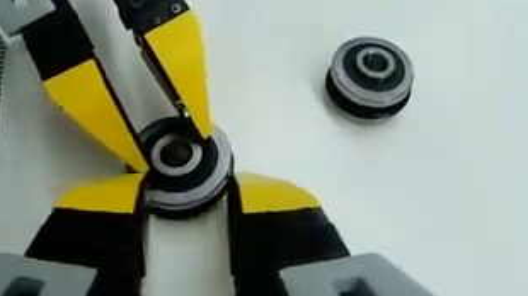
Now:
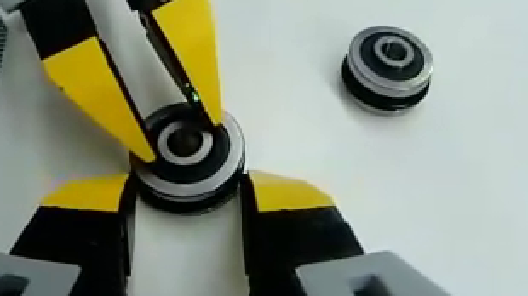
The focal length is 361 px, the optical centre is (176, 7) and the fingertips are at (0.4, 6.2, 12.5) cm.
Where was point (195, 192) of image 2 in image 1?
[186, 200]
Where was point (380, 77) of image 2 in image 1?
[362, 88]
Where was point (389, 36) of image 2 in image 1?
[371, 47]
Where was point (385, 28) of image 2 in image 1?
[368, 39]
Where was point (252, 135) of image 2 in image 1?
[240, 141]
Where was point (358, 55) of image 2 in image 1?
[341, 66]
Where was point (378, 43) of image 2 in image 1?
[361, 54]
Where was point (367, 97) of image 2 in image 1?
[349, 107]
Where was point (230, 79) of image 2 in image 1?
[219, 89]
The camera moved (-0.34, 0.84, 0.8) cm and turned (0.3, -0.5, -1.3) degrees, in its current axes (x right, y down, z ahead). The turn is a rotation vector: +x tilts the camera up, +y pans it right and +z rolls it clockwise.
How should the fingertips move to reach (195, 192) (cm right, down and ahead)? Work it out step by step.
Same point in image 1: (186, 200)
Lens distortion: too large to triangulate
Depth ≈ 10.8 cm
Right of the camera ≈ 0.7 cm
Down from the camera ≈ 6.1 cm
From the fingertips = (right, down, depth) - fingertips = (0.7, 6.1, 10.8) - (0.4, 6.2, 12.5) = (0.3, -0.1, -1.7) cm
Would closing now pinch that exact spot? yes
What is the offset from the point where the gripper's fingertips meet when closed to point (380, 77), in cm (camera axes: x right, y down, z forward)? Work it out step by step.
Same point in image 1: (362, 88)
Lens distortion: large, but it mostly cancels out here
Without the rotation = (362, 88) rotated by (-0.3, 0.5, 1.3) degrees = (364, 95)
Parallax in y = 95 - 77 = 18 px
Pixels from centre = 95 - 7 = 88 px
Depth = (focal length × move down - pixels from centre × move ahead) / parallax = (361 × 0.84 - 88 × 0.8) / 18 = (303.24 - 70.4) / 18 = 232.84 / 18 = 12.9 cm
Right of the camera ≈ 8.4 cm
Down from the camera ≈ 2.9 cm
From the fingertips = (right, down, depth) - fingertips = (8.4, 2.9, 12.9) - (0.4, 6.2, 12.5) = (8.0, -3.3, 0.4) cm
Would closing now pinch that exact spot? no
